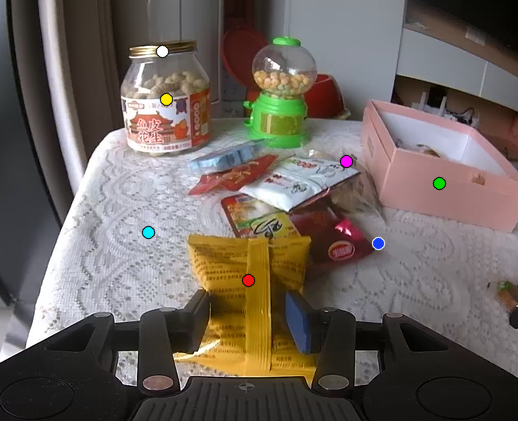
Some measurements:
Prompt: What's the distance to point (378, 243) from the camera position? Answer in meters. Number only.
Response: 0.252

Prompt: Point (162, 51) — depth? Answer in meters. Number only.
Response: 0.304

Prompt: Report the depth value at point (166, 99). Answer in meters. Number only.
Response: 0.317

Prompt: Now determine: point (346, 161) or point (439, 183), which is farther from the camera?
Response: point (346, 161)

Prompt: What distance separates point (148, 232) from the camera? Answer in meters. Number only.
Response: 0.244

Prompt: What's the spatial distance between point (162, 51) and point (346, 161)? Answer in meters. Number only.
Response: 0.269

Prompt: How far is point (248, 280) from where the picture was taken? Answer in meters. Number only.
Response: 0.146

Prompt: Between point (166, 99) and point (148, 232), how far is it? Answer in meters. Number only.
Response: 0.166

